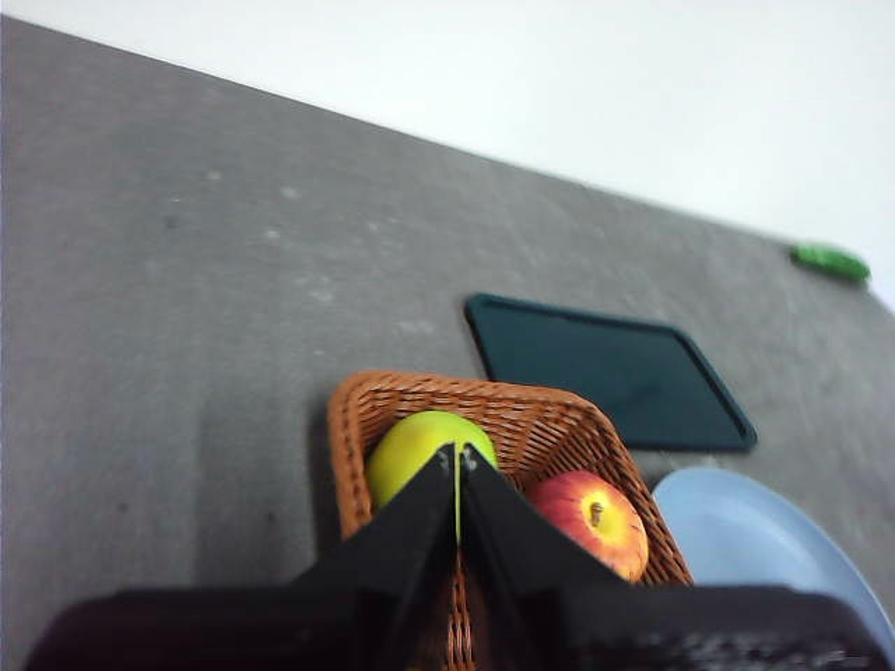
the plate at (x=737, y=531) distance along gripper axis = 29.9cm
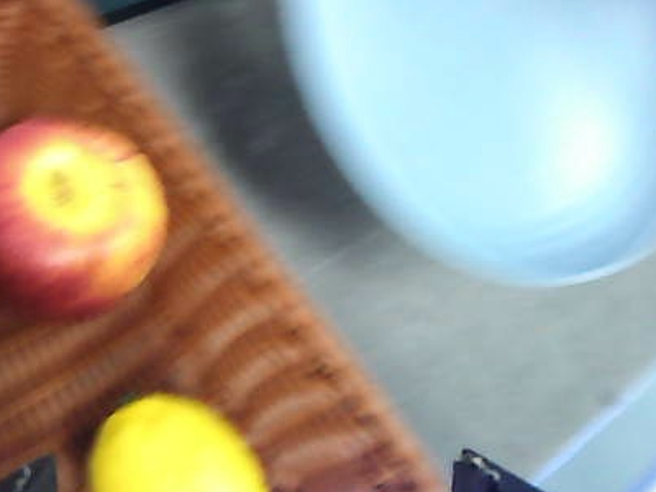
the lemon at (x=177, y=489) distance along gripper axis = 10.2cm
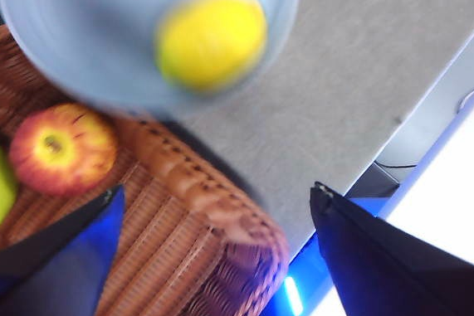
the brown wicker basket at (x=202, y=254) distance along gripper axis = 15.2cm
